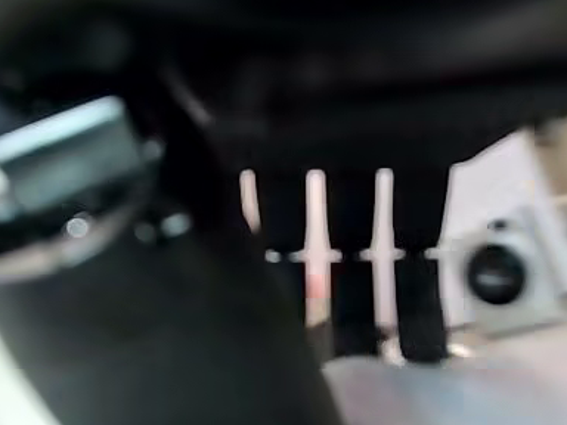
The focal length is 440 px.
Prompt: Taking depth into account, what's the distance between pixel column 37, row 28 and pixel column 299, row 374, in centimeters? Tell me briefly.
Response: I get 6.1 centimeters.

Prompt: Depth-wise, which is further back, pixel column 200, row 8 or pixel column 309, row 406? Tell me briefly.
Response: Pixel column 309, row 406, by depth.

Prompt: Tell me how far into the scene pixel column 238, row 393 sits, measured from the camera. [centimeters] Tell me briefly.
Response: Approximately 7.2 centimeters.

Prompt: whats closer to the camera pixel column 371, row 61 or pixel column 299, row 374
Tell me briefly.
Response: Looks like pixel column 371, row 61.

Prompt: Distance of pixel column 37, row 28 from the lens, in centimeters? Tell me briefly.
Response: Its depth is about 5.7 centimeters.

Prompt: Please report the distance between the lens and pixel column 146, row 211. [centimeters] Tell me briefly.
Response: Its depth is about 6.5 centimeters.

